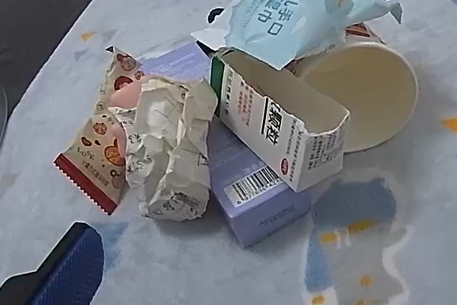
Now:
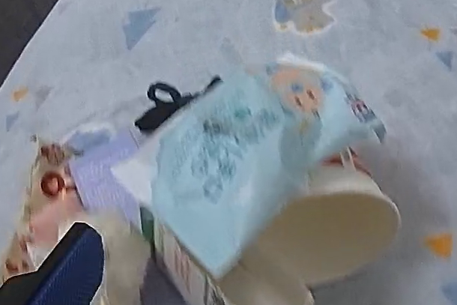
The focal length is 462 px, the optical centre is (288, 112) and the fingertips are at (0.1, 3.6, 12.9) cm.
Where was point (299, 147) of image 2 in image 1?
[338, 9]
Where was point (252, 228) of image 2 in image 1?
[306, 46]
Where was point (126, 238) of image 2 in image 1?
[197, 92]
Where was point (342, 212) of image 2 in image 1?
[371, 70]
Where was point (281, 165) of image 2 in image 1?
[326, 12]
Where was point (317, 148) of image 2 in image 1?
[351, 14]
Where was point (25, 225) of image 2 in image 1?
[99, 115]
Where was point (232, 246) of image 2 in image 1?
[291, 55]
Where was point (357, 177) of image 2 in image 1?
[382, 45]
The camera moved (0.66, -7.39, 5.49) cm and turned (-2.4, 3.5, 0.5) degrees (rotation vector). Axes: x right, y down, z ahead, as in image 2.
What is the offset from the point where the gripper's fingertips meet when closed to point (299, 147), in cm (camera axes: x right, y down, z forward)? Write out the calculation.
Match in image 1: (338, 9)
Lens distortion: small
With the camera's turn undone = (338, 9) rotated by (2.4, -3.5, -0.5) degrees = (309, -11)
Parallax in y = -11 - 147 = -158 px
Pixels from centre = -11 - 112 = -123 px
Depth = (focal length · move down - pixels from centre · move ahead) / parallax = (462 · (-7.39) - (-123) · 5.49) / (-158) = (-3414.18 - (-675.27)) / (-158) = -2738.91 / (-158) = 17.3 cm
Right of the camera = (x - centre x) · depth / focal length = (299 - 288) · 17.3 / 462 = 0.4 cm
Down from the camera = (y - centre y) · depth / focal length = (147 - 112) · 17.3 / 462 = 1.3 cm
Offset = (right, down, depth) - fingertips = (0.4, 1.3, 17.3) - (0.1, 3.6, 12.9) = (0.3, -2.3, 4.4) cm
If I closed now, would that point be between the fingertips? no
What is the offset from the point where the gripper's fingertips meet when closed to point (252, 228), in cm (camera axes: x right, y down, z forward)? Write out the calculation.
Match in image 1: (306, 46)
Lens distortion: small
With the camera's turn undone = (306, 46) rotated by (2.4, -3.5, -0.5) degrees = (277, 26)
Parallax in y = 26 - 228 = -202 px
Pixels from centre = 26 - 112 = -86 px
Depth = (focal length · move down - pixels from centre · move ahead) / parallax = (462 · (-7.39) - (-86) · 5.49) / (-202) = (-3414.18 - (-472.14)) / (-202) = -2942.04 / (-202) = 14.6 cm
Right of the camera = (x - centre x) · depth / focal length = (252 - 288) · 14.6 / 462 = -1.1 cm
Down from the camera = (y - centre y) · depth / focal length = (228 - 112) · 14.6 / 462 = 3.7 cm
Offset = (right, down, depth) - fingertips = (-1.1, 3.7, 14.6) - (0.1, 3.6, 12.9) = (-1.2, 0.1, 1.7) cm
If I closed now, would that point be between the fingertips? no
